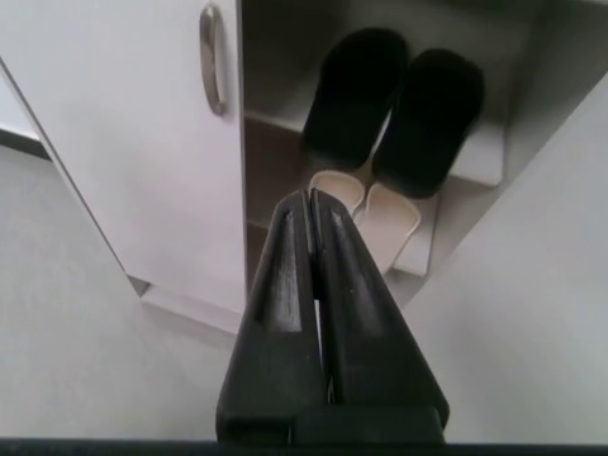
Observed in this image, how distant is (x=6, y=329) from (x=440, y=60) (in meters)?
0.992

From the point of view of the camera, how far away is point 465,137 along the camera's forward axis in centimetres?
49.3

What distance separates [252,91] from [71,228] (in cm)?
73.9

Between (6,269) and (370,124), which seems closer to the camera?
(370,124)

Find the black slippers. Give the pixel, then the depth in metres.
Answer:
(397,107), 0.502 metres

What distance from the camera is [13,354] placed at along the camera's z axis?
33.07 inches

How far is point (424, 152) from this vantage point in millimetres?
482

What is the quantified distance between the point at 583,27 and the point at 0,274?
1170 mm

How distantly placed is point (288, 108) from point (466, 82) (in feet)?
0.706

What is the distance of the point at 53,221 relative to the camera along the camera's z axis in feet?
3.333

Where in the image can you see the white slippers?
(395, 227)

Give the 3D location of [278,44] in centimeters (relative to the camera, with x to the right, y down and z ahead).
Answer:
(-3.6, -24.3, 54.7)

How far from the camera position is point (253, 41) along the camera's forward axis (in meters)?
0.547

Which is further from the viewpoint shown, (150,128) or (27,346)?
(27,346)

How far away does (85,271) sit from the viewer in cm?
95.9

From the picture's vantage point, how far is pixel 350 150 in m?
0.477

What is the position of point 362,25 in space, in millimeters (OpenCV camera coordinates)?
(73, -254, 523)

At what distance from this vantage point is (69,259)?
975 millimetres
